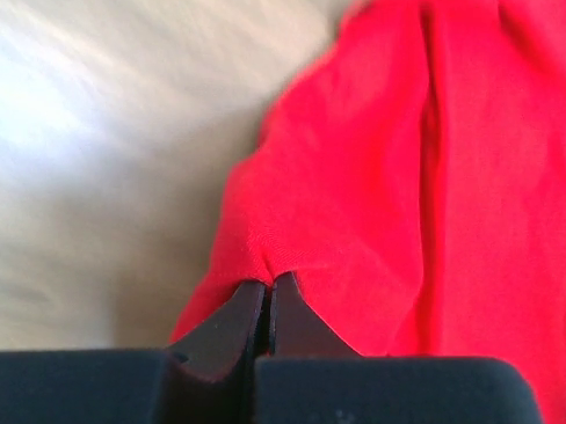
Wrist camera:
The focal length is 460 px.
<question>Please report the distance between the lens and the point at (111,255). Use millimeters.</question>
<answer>about 230mm</answer>
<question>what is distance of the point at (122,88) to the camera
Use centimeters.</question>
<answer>about 22.8cm</answer>
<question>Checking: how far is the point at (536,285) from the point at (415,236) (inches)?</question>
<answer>about 6.1in</answer>
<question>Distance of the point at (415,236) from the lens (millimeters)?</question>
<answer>about 297mm</answer>
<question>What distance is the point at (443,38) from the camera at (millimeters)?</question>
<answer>about 303mm</answer>
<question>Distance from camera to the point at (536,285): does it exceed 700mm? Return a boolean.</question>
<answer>false</answer>
